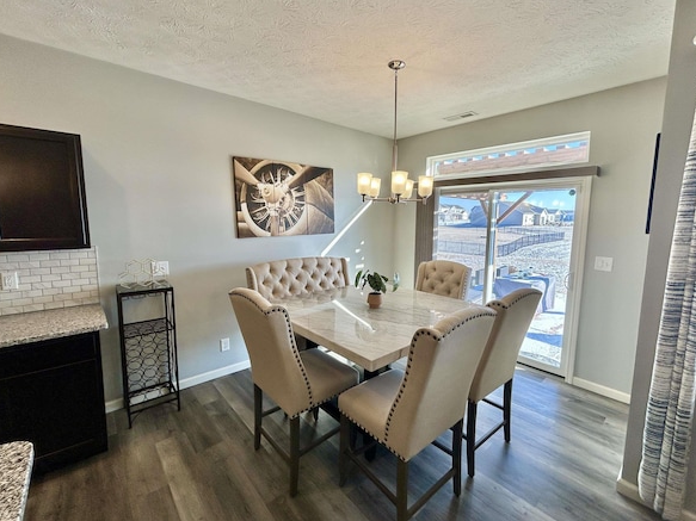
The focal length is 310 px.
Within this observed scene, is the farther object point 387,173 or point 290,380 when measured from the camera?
point 387,173

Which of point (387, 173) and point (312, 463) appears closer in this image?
point (312, 463)

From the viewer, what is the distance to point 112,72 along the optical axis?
245 centimetres

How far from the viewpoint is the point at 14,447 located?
861 millimetres

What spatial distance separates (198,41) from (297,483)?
2.86m

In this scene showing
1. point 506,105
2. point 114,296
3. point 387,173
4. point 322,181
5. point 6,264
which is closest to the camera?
point 6,264

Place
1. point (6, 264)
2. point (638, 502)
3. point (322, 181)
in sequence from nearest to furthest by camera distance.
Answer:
point (638, 502), point (6, 264), point (322, 181)

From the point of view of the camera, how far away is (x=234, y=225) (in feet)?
10.4

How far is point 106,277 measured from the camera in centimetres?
256

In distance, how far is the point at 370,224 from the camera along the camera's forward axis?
4428 millimetres

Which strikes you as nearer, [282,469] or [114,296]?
[282,469]

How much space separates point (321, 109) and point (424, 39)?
1560 mm

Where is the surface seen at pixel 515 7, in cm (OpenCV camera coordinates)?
(92, -139, 167)

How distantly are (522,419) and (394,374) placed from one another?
4.32 ft

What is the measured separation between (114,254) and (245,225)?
1.08m

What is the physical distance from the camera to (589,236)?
2.86m

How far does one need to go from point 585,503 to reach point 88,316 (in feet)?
10.8

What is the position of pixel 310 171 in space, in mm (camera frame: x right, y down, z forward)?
(-418, -1034, 3626)

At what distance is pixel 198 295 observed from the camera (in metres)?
3.02

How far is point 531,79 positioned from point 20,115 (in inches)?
148

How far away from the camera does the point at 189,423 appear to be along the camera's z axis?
99.7 inches

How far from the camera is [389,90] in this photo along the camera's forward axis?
110 inches

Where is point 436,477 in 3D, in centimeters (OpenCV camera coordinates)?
(56, 136, 197)
